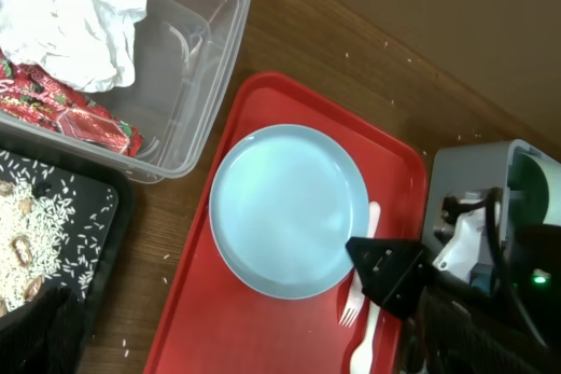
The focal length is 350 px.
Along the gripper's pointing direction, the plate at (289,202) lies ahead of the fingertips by 27.8 centimetres.
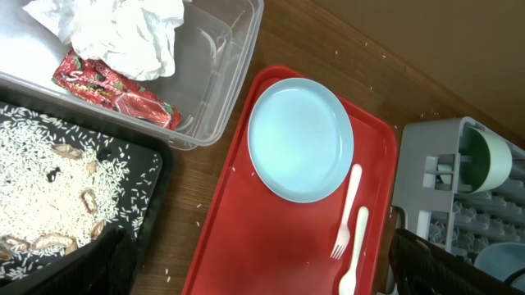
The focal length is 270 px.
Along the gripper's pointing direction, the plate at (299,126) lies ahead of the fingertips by 31.2 centimetres.
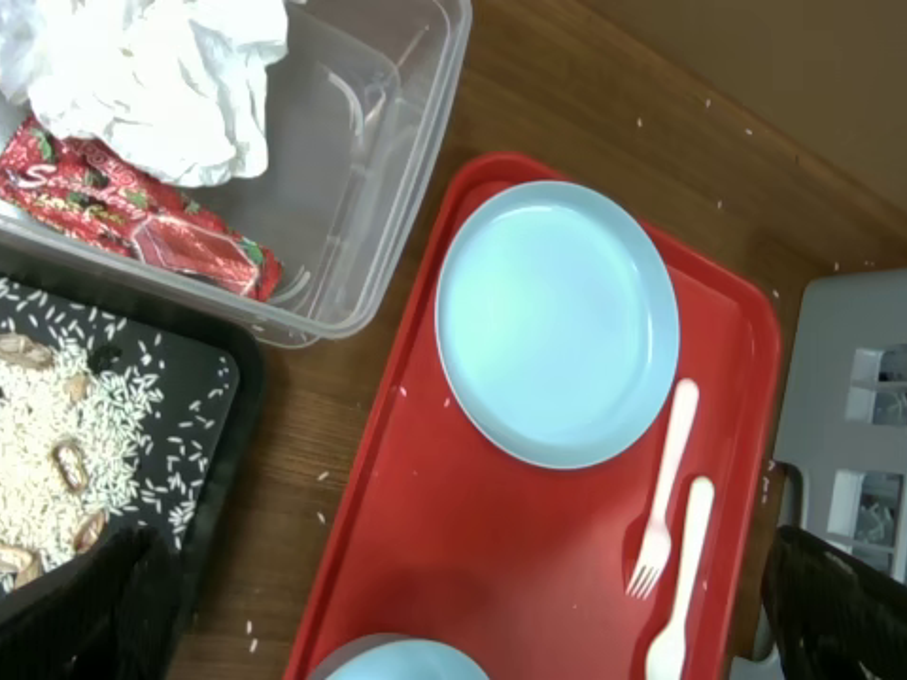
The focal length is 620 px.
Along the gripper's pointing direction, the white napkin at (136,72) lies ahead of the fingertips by 23.6 centimetres.
